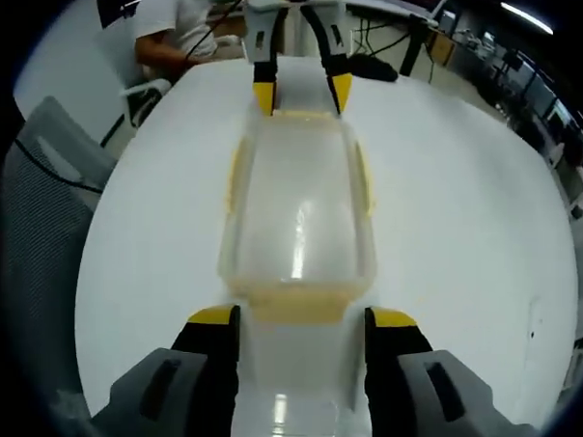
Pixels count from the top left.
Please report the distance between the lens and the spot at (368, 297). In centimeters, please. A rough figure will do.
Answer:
Approximately 13 centimeters
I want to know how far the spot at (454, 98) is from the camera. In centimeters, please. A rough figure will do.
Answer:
Approximately 28 centimeters
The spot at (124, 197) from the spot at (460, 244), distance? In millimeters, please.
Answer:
Approximately 346 millimeters
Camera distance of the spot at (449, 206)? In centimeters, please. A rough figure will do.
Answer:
Approximately 16 centimeters
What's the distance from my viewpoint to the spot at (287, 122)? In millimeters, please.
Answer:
Approximately 204 millimeters
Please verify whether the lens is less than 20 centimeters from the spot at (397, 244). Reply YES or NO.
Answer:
YES
